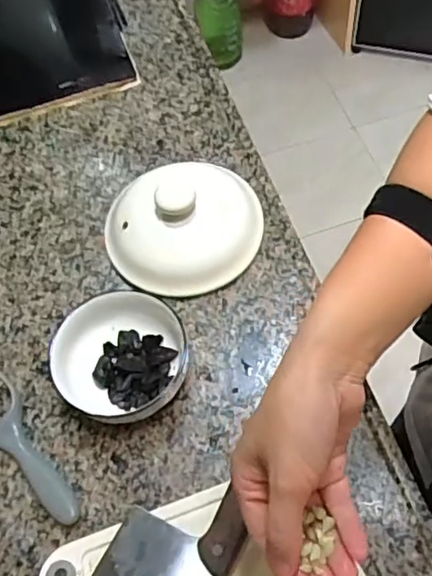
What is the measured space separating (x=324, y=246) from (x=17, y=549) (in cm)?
124.9

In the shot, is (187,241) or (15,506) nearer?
(15,506)

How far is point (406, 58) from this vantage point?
6.053 feet

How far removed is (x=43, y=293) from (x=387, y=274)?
37.2 cm

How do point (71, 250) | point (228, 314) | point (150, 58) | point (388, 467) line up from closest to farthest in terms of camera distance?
point (388, 467) → point (228, 314) → point (71, 250) → point (150, 58)

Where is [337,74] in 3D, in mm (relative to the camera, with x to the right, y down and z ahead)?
(394, -684, 1891)

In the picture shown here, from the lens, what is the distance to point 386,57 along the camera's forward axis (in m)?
1.853

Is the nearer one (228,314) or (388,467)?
(388,467)

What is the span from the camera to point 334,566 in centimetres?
32.0

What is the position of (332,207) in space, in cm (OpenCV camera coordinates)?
(33.2, -22.7, 163.5)

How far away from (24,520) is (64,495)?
1.51 inches

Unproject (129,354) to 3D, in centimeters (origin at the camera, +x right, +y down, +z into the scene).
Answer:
(-7.5, 5.9, 50.6)

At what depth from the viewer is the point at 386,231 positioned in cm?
32.2

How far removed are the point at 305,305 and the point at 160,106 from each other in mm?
305

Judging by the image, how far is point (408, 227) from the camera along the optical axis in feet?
1.051

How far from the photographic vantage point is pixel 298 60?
1.928m

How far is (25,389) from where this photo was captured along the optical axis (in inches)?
20.80

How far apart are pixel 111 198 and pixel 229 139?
0.145m

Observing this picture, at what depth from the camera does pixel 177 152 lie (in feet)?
2.140

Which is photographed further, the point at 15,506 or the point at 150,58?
the point at 150,58

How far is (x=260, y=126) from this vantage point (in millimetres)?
1768

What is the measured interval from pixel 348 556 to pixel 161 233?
0.337 metres

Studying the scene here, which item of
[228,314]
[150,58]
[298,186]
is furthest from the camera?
[298,186]
